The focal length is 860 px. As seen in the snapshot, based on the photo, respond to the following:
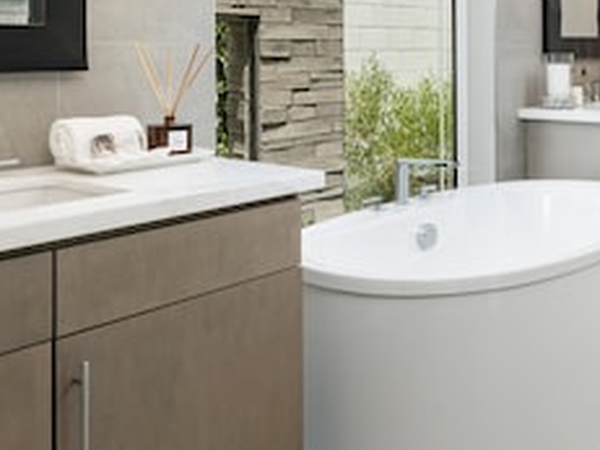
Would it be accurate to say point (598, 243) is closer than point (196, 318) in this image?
No

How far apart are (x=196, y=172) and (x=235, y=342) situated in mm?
398

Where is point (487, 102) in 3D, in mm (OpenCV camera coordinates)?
(768, -499, 3417)

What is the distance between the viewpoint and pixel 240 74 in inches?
109

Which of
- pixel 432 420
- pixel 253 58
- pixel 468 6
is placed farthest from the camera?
pixel 468 6

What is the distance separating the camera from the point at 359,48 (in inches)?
122

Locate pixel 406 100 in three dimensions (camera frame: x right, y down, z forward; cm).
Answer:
(42, -49, 330)

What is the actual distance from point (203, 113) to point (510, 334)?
1.00 metres

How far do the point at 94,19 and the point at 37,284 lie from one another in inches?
35.3

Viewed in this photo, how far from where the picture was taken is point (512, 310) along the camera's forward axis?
6.53 ft

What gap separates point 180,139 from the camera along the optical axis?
2.13 meters

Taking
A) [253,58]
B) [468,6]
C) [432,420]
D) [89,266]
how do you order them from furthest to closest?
[468,6] → [253,58] → [432,420] → [89,266]

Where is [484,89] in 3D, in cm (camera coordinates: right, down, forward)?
(76, -55, 341)

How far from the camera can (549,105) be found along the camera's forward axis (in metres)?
3.57

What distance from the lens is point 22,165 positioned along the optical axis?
2031mm

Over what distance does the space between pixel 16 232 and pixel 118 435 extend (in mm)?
404

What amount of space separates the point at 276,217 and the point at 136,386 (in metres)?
0.41

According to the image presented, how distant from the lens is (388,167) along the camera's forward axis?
3.27 m

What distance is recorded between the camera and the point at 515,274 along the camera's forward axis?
6.48 feet

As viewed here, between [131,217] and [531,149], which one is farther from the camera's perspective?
[531,149]

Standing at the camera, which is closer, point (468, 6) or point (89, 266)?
point (89, 266)

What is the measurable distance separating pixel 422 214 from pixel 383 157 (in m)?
0.49

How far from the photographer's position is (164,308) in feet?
5.25
